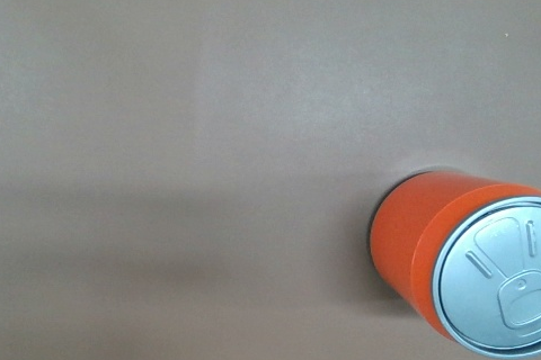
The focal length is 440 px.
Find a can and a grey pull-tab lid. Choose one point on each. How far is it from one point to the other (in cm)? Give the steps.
Can: pixel (493, 259), depth ~ 41.4 cm
Grey pull-tab lid: pixel (515, 271), depth ~ 41.6 cm
Gap in the image plane ~ 2.6 cm
Depth gap = 41.6 - 41.4 = 0.2 cm
Distance = sqrt(gap in the image plane**2 + depth gap**2) = sqrt(2.6**2 + 0.2**2) = 2.6 cm
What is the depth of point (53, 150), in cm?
60.5
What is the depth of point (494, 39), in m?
0.556
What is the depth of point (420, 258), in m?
0.443
